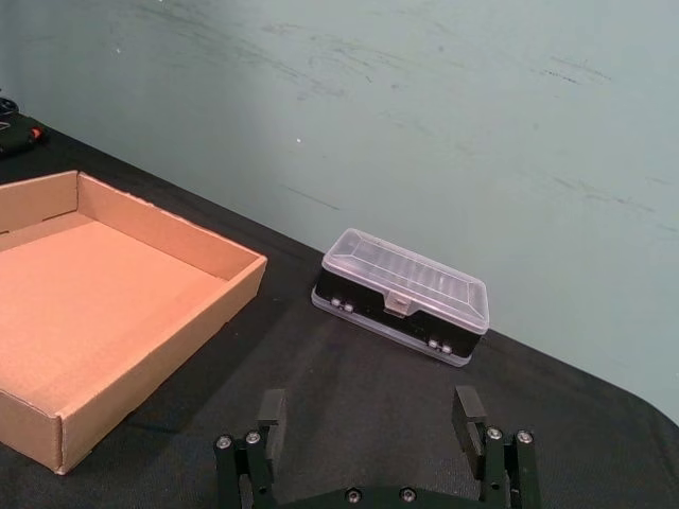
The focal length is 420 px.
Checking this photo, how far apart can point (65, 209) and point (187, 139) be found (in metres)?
0.470

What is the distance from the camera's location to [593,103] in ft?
1.863

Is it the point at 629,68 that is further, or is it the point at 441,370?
the point at 629,68

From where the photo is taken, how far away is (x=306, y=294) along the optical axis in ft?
1.317

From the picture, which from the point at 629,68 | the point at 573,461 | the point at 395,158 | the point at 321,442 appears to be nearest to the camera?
the point at 321,442

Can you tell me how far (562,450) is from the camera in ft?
1.078

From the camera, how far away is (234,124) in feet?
2.510

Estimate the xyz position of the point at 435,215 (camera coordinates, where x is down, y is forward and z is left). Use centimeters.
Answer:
(-6.6, 69.7, -16.2)

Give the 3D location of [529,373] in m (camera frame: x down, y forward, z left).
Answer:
(0.116, 0.407, -0.187)

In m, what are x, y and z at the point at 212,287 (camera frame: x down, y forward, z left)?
(0.028, 0.361, 0.109)

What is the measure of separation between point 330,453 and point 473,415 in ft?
0.469

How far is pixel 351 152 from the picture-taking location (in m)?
0.709

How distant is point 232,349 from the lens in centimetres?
30.9

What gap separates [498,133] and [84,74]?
2.652 feet

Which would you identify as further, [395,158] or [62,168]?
[395,158]

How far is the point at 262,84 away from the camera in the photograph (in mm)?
720

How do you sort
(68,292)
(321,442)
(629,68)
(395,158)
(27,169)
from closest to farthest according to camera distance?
(321,442) < (68,292) < (27,169) < (629,68) < (395,158)

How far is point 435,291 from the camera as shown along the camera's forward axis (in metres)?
0.383

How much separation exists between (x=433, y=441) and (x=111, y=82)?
2.894ft

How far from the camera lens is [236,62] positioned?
2.370 feet

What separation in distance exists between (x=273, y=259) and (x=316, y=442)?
0.216 metres

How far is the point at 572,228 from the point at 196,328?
58.0 centimetres

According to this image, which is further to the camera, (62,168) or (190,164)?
(190,164)
